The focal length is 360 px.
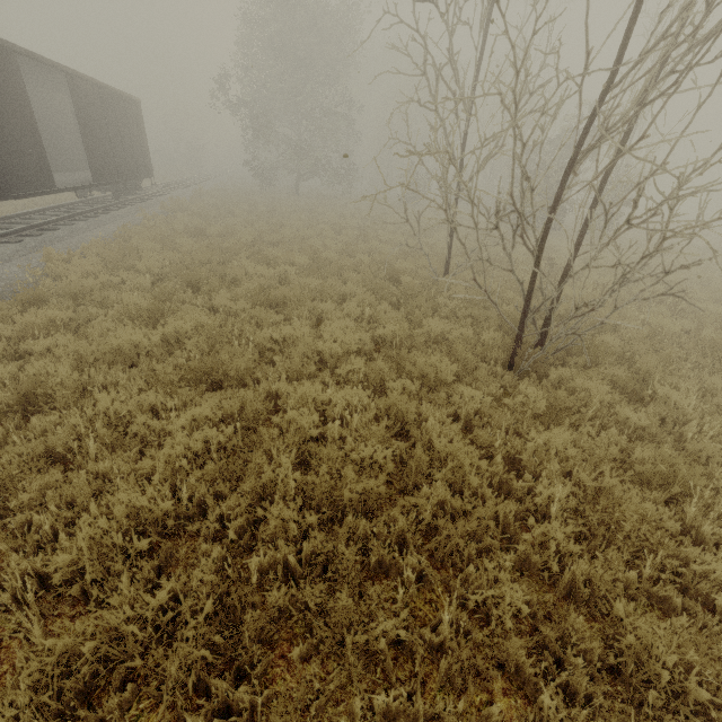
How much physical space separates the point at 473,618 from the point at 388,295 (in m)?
6.95

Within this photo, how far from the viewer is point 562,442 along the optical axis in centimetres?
442

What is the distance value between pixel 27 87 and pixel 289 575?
74.5 feet

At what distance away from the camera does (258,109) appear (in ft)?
82.6

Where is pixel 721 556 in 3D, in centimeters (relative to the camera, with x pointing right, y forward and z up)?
(329, 329, -179)

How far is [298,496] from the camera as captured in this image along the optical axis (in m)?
3.62

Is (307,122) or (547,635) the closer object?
(547,635)

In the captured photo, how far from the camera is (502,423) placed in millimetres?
4664

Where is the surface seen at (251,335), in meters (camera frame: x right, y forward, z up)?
(-1.85, 6.07, 0.43)

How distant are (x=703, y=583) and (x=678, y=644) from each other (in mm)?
920

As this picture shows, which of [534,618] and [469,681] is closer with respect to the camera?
[469,681]

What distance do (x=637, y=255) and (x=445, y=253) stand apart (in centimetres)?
940

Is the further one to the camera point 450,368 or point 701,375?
point 701,375

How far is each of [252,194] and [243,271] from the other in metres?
23.6

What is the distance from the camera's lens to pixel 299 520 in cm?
317

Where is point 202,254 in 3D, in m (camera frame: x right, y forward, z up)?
(-4.77, 10.88, 3.21)

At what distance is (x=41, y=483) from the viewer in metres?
3.40

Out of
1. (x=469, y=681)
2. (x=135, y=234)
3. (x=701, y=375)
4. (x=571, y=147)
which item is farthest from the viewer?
(x=571, y=147)

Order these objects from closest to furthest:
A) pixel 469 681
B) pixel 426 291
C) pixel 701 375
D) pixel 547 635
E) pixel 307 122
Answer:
pixel 469 681 < pixel 547 635 < pixel 701 375 < pixel 426 291 < pixel 307 122

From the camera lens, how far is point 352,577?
2.95 metres

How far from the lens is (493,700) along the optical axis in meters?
2.54

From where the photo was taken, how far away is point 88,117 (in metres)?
13.6
